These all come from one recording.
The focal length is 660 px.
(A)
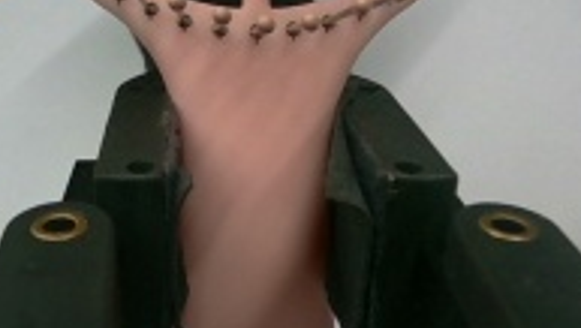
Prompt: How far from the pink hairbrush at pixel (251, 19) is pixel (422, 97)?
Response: 17.4 centimeters

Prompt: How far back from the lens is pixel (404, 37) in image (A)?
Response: 27.9 centimeters

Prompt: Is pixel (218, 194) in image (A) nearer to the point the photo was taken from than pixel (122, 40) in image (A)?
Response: Yes

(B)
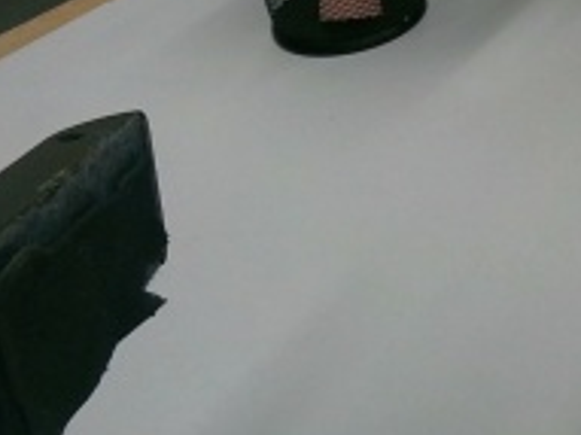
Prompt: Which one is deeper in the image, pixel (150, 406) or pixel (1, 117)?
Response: Pixel (1, 117)

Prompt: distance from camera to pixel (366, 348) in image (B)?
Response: 19.0 centimeters

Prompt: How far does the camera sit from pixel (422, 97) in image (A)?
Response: 25.5 centimeters

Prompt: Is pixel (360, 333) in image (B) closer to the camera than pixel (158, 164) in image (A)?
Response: No

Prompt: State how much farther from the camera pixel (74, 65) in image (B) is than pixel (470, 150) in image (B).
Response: 15.0 centimeters

